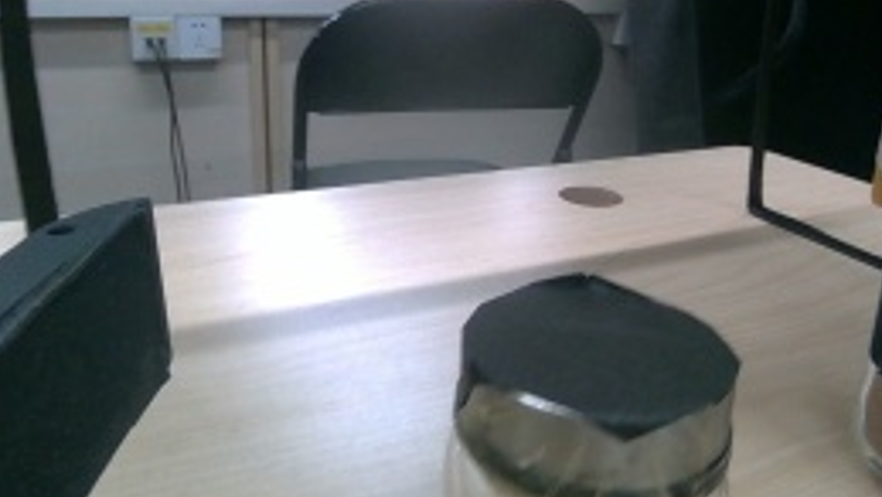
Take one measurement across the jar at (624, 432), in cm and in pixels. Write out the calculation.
True span: about 5.1 cm
Edges: (456, 425), (731, 437)
Apparent span = sqrt((731 - 456)^2 + (437 - 425)^2) = 275 px
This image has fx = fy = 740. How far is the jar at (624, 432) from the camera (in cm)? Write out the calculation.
Depth = focal length * true span / apparent span = 740 * 5.1 / 275 = 13.7 cm
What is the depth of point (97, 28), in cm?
138.6
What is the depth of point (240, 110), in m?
1.543
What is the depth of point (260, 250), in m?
0.455
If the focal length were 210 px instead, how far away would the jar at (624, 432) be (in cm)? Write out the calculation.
Depth = focal length * true span / apparent span = 210 * 5.1 / 275 = 3.9 cm
